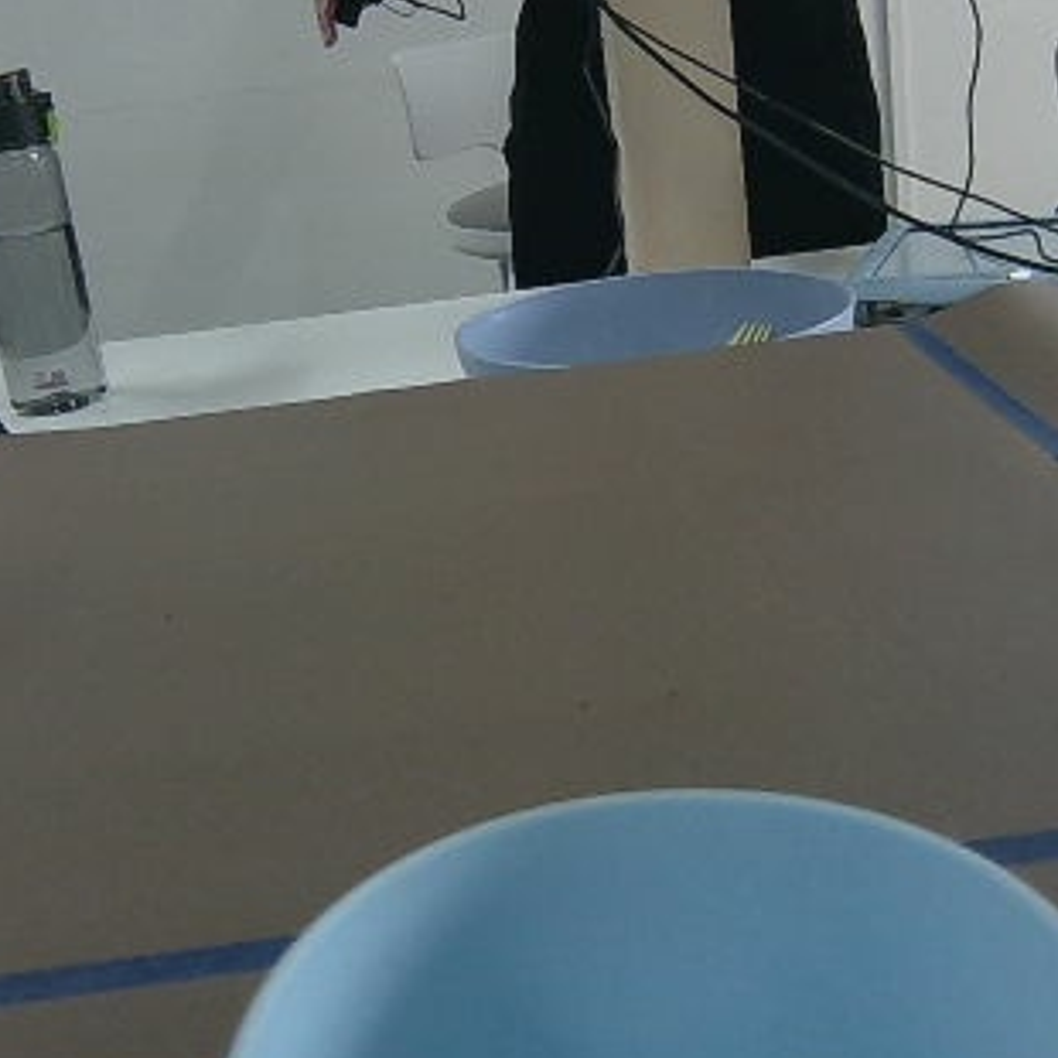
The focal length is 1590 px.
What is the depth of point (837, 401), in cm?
58.9
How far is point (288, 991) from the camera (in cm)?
18.5
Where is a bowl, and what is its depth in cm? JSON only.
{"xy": [633, 315], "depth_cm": 85.9}
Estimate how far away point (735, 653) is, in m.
0.40
